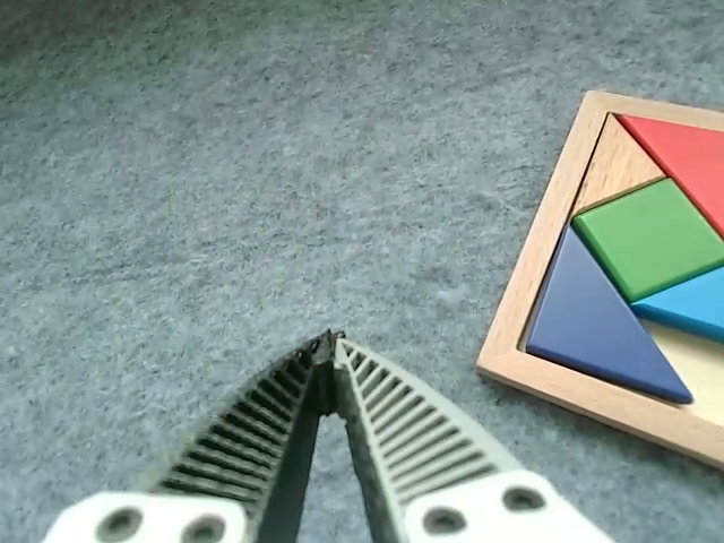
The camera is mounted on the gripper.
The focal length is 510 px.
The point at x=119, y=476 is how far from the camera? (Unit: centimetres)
18.3 centimetres

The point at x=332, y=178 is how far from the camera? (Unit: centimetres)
22.1 centimetres

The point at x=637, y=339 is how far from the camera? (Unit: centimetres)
15.4 centimetres

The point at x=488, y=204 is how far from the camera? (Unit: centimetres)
19.8 centimetres

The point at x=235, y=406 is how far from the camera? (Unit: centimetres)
10.0 centimetres

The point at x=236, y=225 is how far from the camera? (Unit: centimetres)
22.2 centimetres

